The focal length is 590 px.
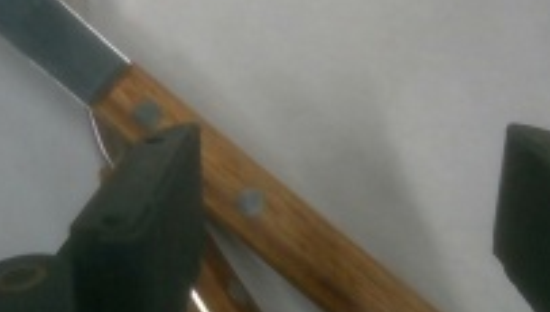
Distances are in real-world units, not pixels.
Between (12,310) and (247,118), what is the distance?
0.08 metres

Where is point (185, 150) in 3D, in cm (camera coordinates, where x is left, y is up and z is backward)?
(1.3, 0.1, -8.9)

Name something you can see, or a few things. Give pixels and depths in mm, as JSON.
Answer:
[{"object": "knife", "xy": [266, 207], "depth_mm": 123}]

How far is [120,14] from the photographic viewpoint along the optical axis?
0.14m

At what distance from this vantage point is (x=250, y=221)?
0.406ft

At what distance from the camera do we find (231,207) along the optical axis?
0.12 m

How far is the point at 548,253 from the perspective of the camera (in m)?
0.09

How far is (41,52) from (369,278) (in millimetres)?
83

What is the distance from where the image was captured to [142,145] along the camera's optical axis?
0.292 feet

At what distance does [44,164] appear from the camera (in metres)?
0.14

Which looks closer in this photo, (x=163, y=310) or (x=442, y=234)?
(x=163, y=310)

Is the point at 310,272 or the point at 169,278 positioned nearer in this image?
the point at 169,278

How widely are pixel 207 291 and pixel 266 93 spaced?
47mm

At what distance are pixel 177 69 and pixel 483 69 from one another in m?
0.07

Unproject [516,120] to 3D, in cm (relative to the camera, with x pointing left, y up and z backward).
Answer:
(-5.9, 0.9, -14.0)

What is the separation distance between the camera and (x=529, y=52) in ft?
0.46

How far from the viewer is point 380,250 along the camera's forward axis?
0.14m
